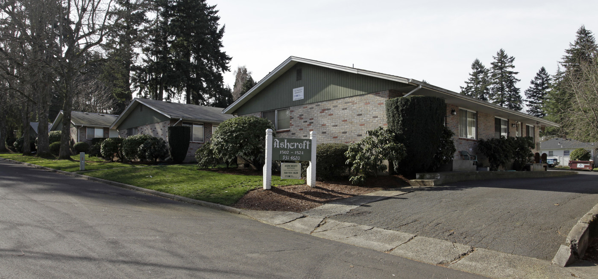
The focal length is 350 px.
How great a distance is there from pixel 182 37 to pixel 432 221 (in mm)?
40235

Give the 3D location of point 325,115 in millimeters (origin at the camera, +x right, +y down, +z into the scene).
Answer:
(1227, -1090, 16234)

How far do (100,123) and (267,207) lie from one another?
3240 cm

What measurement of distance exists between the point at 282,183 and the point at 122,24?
21131 mm

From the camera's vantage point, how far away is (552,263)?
5.02m

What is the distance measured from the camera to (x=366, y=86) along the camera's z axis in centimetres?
1466

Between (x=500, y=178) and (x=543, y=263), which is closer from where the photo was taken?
(x=543, y=263)

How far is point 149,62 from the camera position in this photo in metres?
41.0

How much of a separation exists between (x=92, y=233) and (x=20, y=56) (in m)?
26.5

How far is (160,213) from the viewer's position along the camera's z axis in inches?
325

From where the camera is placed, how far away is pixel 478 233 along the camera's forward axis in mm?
6406

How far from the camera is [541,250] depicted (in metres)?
5.49

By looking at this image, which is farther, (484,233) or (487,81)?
(487,81)

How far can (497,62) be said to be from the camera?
6706 centimetres

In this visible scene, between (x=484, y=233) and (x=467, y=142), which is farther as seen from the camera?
(x=467, y=142)

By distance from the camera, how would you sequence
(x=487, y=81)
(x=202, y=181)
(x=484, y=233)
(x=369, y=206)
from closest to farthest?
(x=484, y=233) → (x=369, y=206) → (x=202, y=181) → (x=487, y=81)

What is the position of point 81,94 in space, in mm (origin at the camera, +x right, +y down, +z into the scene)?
(-28386, -5834, 46156)

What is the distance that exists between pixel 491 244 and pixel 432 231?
1074 mm

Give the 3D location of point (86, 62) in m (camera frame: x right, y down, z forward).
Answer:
(-16.30, -5.95, 27.09)

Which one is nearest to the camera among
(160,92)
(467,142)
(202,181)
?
(202,181)

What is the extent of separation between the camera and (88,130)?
3503 centimetres

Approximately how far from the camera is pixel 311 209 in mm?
9078

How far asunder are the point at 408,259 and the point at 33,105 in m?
43.7
